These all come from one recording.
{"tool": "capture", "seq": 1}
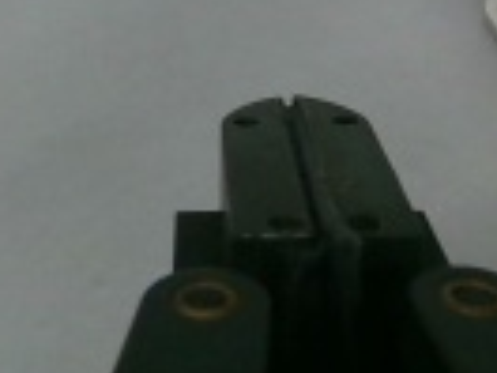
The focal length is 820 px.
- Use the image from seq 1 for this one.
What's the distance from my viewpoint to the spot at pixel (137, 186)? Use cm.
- I'd say 16.7 cm.
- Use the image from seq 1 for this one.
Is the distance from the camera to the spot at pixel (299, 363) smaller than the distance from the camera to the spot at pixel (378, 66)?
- Yes
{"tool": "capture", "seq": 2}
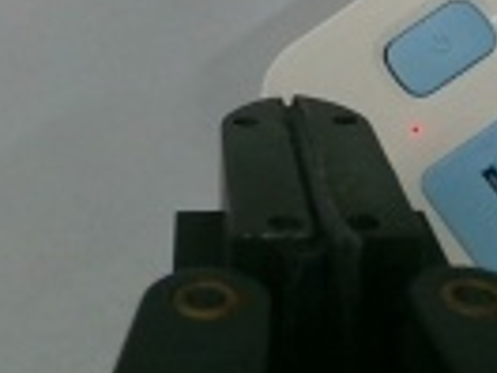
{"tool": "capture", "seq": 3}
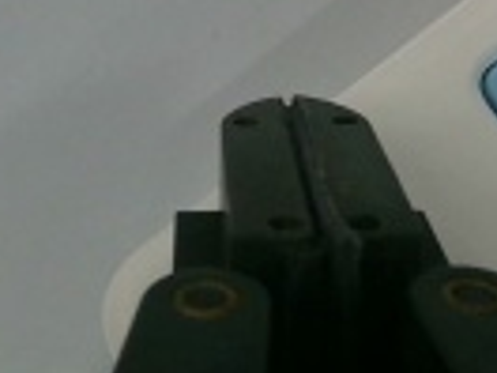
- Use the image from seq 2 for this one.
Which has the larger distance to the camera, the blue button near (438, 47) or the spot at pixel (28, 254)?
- It's the spot at pixel (28, 254).
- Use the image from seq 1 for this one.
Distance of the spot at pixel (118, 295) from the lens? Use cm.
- Roughly 16.4 cm.
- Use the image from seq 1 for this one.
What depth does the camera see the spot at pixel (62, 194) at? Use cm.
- Approximately 16.9 cm.
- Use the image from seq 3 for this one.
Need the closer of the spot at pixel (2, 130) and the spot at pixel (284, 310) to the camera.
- Going with the spot at pixel (284, 310).
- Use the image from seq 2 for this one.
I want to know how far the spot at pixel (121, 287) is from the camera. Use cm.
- That's 17.1 cm.
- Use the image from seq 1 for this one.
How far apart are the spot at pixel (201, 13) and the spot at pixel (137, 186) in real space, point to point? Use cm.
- approx 3.9 cm
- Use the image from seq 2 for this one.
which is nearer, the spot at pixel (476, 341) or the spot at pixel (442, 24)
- The spot at pixel (476, 341), it seems.
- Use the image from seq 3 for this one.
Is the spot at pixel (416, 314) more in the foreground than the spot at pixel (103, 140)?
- Yes
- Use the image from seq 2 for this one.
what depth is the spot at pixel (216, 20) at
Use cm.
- Looks like 17.7 cm.
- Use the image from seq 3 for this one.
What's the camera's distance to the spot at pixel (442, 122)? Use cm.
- Depth: 11.6 cm.
